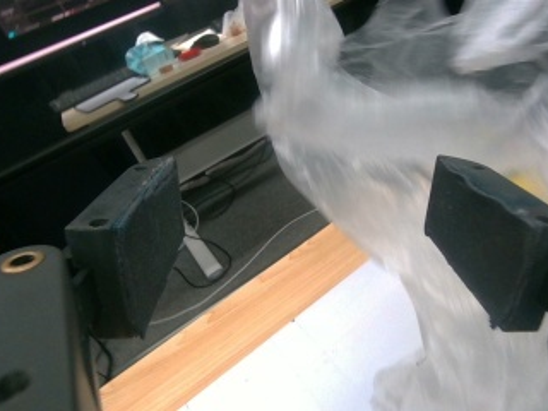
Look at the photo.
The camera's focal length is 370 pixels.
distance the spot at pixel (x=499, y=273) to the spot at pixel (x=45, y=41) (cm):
144.4
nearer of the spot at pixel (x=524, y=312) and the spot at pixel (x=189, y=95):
spot at pixel (x=524, y=312)
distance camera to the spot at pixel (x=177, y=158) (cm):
158.3
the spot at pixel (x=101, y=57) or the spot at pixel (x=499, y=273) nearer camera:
spot at pixel (x=499, y=273)
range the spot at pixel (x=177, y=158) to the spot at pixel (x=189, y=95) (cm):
67.4
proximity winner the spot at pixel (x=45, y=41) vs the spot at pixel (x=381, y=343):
spot at pixel (x=381, y=343)
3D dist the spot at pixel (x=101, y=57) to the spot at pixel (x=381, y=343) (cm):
135.4
